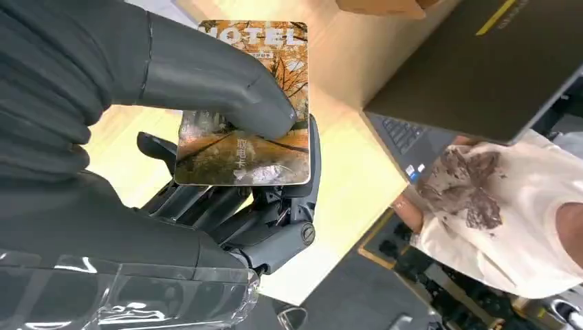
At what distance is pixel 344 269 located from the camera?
2.047m

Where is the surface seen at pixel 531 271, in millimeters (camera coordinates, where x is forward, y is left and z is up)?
(726, -590, -257)

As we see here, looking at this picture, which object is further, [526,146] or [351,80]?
[526,146]

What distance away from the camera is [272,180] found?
11.6 cm

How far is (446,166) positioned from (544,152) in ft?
0.792

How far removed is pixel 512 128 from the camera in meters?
0.264

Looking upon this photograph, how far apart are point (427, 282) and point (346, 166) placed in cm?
182.8

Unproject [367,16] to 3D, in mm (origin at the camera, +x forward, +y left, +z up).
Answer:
(411, -105, 210)

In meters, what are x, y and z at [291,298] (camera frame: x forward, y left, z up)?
(0.643, 0.002, -0.284)

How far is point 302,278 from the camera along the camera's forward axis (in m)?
0.626

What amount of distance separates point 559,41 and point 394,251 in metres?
2.176

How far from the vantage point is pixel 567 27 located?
0.961 ft

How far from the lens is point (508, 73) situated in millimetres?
309

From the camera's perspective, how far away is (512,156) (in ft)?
2.733

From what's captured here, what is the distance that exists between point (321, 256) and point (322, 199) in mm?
152

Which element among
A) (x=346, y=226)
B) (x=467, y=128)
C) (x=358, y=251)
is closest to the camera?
(x=467, y=128)

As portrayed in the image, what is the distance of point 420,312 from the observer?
297.5cm

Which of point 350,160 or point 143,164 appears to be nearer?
point 143,164

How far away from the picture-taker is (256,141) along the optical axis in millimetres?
119

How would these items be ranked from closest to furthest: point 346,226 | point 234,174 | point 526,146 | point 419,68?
point 234,174
point 419,68
point 346,226
point 526,146

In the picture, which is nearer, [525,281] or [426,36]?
[426,36]

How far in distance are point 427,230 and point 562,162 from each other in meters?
0.379

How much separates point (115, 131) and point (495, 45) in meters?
0.445
